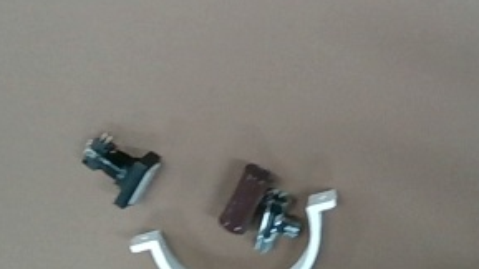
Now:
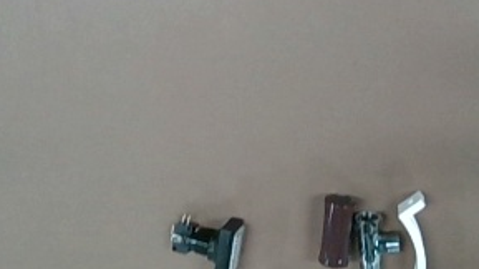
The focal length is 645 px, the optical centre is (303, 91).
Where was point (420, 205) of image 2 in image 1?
[330, 203]
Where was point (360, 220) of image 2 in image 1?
[271, 197]
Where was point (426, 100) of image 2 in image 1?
[374, 111]
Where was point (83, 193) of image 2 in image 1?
[11, 76]
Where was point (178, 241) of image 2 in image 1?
[90, 156]
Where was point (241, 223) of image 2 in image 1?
[157, 160]
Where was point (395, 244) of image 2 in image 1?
[294, 230]
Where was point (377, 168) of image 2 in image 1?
[304, 155]
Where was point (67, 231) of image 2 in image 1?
out of view
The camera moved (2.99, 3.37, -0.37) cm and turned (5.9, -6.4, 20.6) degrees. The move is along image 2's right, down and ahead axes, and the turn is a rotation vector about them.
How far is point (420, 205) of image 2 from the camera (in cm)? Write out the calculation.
Match in image 1: (330, 203)
Lens distortion: small
With the camera's turn undone = (330, 203) rotated by (-5.9, 6.4, -20.6) degrees = (454, 243)
Parallax in y = 243 - 205 = 38 px
Pixels from centre = 243 - 91 = 152 px
Depth = (focal length · move down - pixels from centre · move ahead) / parallax = (645 · 3.37 - 152 · (-0.37)) / 38 = (2173.65 - (-56.24)) / 38 = 2229.89 / 38 = 58.7 cm
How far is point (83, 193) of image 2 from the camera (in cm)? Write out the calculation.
Match in image 1: (11, 76)
Lens distortion: small
With the camera's turn undone = (11, 76) rotated by (-5.9, 6.4, -20.6) degrees = (114, 229)
Parallax in y = 229 - 193 = 36 px
Pixels from centre = 229 - 91 = 138 px
Depth = (focal length · move down - pixels from centre · move ahead) / parallax = (645 · 3.37 - 138 · (-0.37)) / 36 = (2173.65 - (-51.06)) / 36 = 2224.71 / 36 = 61.8 cm
